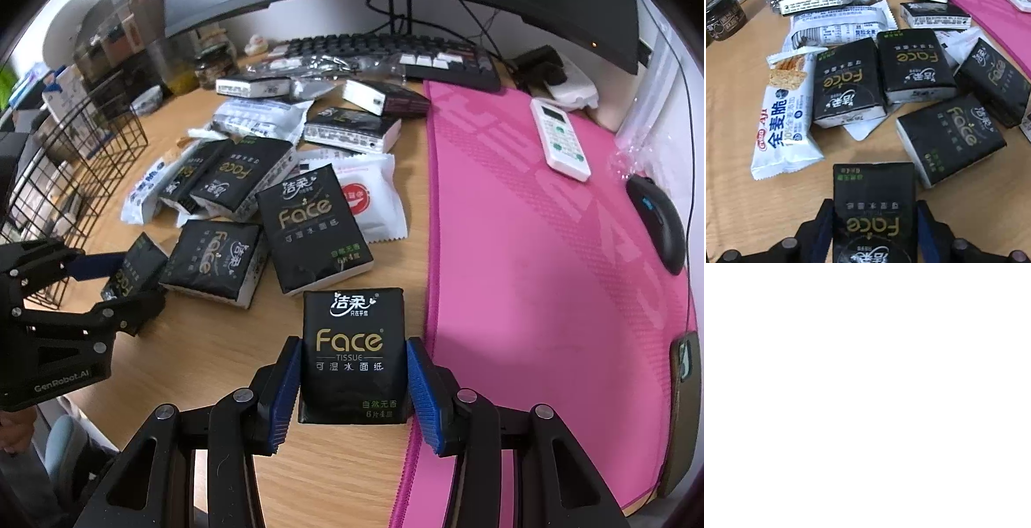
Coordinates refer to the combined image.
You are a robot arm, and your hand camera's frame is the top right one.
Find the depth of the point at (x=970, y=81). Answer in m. around 0.133 meters
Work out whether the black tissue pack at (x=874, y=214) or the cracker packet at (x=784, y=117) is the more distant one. the cracker packet
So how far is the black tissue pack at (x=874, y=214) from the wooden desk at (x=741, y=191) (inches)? around 4.3 inches
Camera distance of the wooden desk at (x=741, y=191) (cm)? around 13.5 centimeters
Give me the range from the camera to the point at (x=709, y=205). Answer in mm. around 132 millimeters
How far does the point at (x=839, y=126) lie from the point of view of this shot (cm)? around 14.9 centimeters
